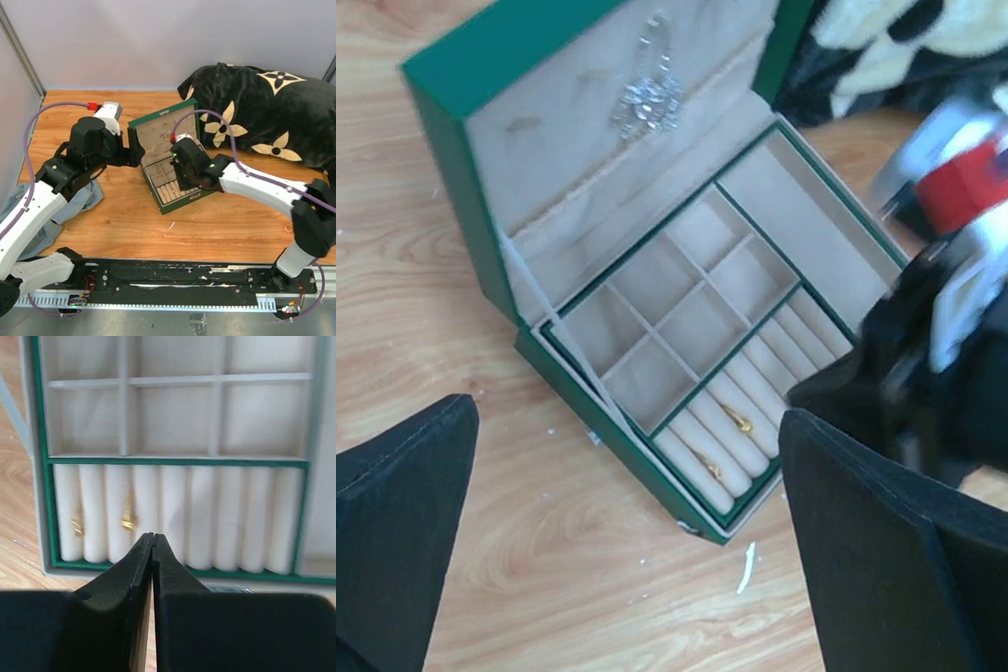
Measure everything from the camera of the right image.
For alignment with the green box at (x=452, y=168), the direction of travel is left.
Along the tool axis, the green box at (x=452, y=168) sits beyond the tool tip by 107mm.
